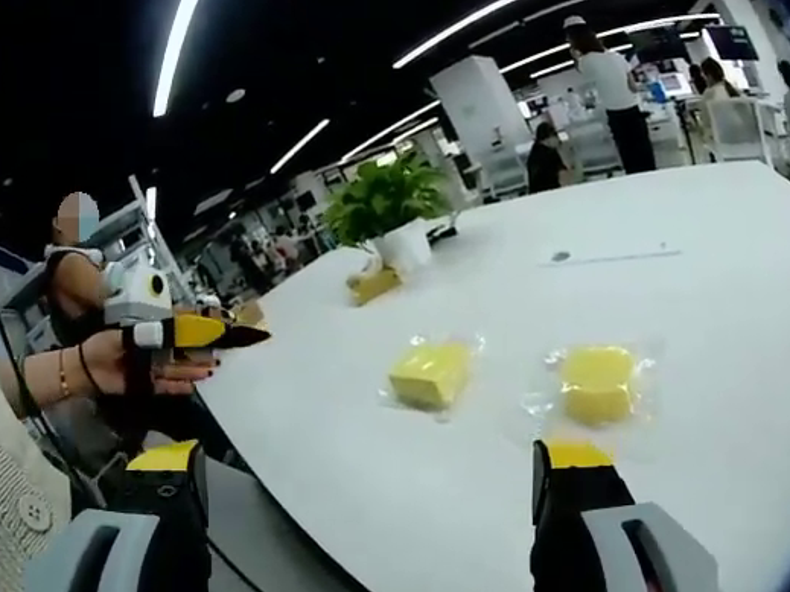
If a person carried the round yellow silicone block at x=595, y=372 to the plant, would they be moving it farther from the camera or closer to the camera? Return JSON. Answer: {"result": "farther"}
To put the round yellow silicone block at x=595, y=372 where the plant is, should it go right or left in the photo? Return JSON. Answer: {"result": "left"}
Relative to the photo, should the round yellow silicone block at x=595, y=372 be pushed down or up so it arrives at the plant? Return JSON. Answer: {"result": "up"}
